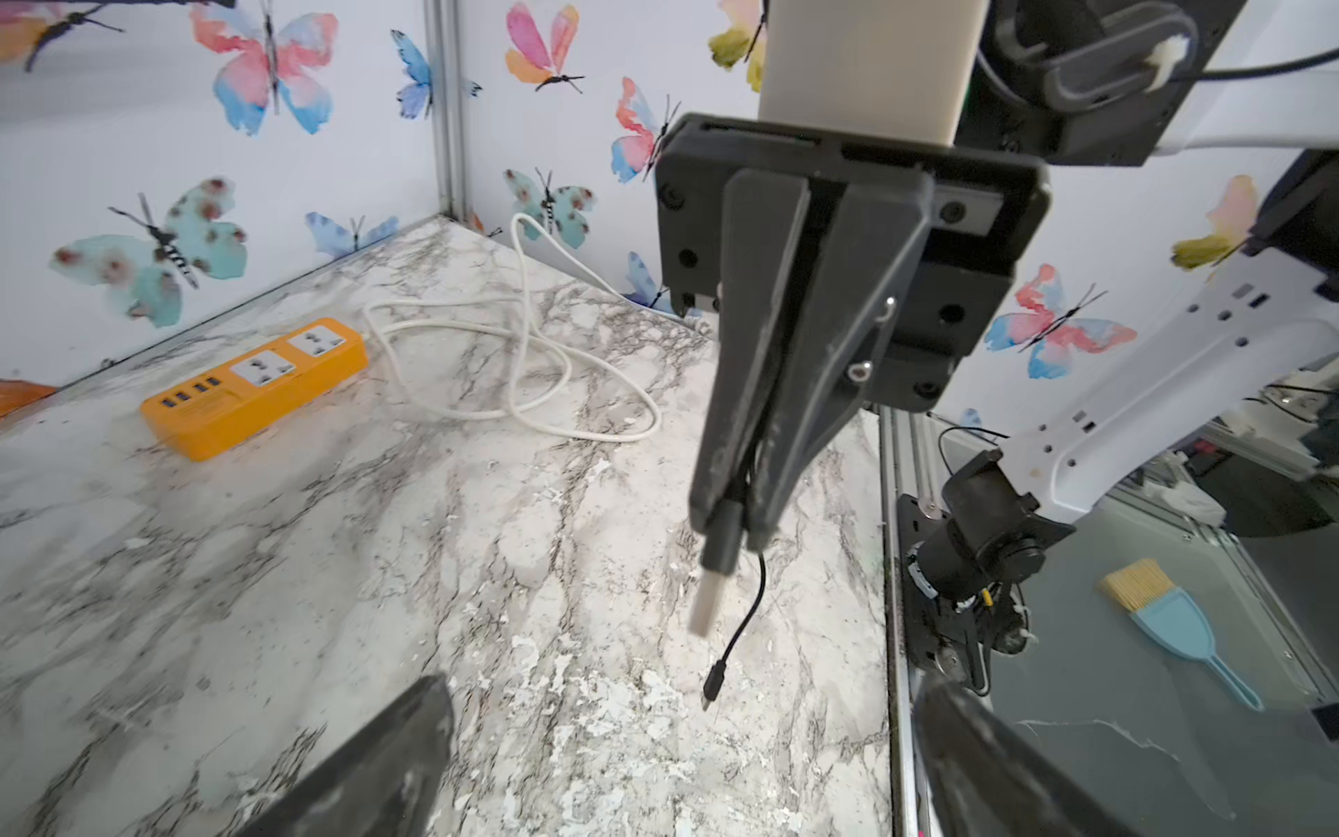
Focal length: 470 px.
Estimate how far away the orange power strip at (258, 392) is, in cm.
39.8
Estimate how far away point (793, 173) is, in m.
0.11
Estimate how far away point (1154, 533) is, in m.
0.68
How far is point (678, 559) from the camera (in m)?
0.44
